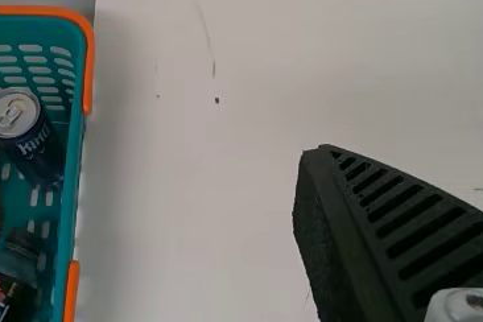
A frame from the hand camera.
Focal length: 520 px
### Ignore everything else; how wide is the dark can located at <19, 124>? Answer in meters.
0.050 m.

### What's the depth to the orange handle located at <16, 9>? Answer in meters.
0.506 m.

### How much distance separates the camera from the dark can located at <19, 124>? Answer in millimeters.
486 mm.

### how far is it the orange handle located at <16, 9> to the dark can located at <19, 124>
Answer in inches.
4.5 in.

